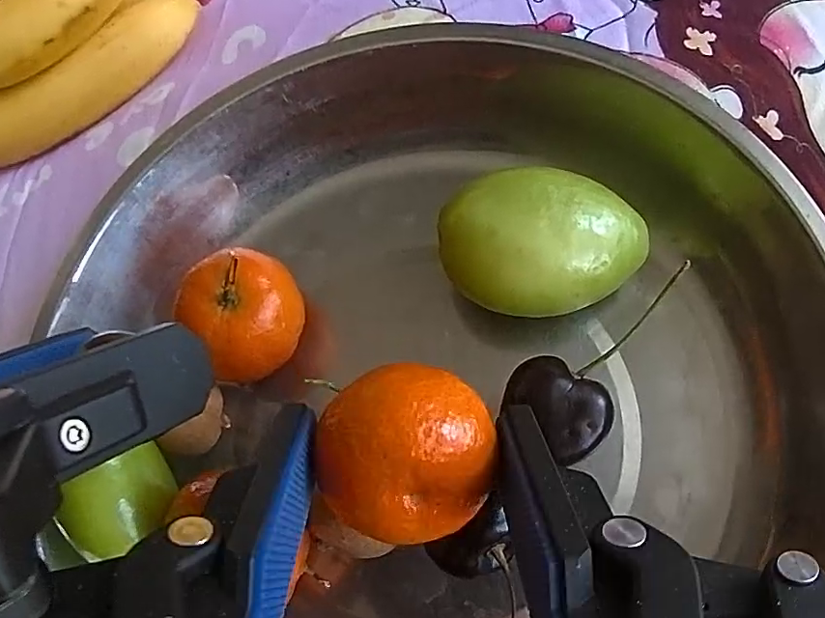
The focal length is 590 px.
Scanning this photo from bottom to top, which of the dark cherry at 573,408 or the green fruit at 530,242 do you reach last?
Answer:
the green fruit
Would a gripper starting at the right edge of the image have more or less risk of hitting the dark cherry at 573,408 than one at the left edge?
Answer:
more
